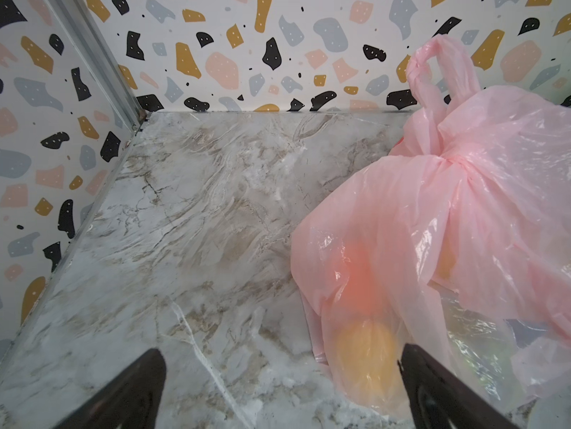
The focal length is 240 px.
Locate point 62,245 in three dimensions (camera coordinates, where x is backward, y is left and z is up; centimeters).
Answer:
(-36.2, 34.0, -4.5)

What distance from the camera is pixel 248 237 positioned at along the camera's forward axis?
30.7 cm

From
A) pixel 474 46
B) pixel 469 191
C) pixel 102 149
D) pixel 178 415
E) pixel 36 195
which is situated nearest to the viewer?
pixel 469 191

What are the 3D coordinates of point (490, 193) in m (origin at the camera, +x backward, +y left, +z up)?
(-0.143, -0.122, 0.012)

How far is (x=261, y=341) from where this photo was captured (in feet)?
0.787

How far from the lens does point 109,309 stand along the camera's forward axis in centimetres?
26.5

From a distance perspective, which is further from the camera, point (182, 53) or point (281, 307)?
point (182, 53)

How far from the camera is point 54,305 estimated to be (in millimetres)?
271

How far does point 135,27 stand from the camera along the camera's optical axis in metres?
0.380

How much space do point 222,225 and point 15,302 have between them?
0.908ft

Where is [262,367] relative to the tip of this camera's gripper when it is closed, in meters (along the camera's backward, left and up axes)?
(-0.134, 0.022, -0.085)

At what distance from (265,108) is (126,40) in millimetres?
240

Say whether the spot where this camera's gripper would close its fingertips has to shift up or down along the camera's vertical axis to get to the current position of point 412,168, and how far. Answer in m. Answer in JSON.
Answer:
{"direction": "up", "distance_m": 0.081}

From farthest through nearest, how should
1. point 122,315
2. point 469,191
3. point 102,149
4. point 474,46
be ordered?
point 102,149, point 474,46, point 122,315, point 469,191

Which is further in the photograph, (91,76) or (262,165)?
(91,76)

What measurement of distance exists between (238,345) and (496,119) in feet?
0.889

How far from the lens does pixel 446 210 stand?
14.3cm

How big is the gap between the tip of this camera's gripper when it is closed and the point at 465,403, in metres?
0.058

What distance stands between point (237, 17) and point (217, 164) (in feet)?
0.670

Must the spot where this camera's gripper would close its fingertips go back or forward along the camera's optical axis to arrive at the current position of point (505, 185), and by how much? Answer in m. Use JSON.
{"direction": "forward", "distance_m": 0.050}

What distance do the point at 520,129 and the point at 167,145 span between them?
1.437 ft

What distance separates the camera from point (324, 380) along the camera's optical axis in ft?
0.718

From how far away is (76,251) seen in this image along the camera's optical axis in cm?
31.1

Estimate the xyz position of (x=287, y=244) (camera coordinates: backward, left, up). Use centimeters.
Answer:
(-29.8, -0.3, -3.6)

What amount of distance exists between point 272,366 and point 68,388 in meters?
0.199

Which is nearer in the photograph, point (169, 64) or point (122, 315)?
point (122, 315)

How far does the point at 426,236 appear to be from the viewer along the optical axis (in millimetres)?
141
